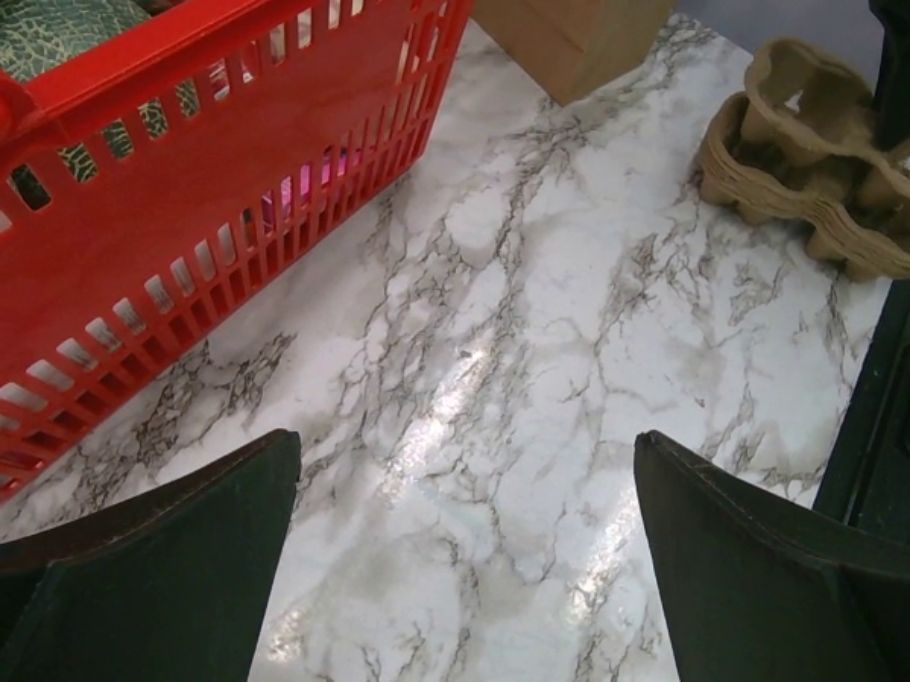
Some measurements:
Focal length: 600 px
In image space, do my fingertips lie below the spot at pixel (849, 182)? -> yes
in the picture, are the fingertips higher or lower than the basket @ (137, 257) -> lower
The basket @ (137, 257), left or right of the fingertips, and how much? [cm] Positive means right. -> -15.4
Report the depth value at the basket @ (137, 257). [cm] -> 26.8
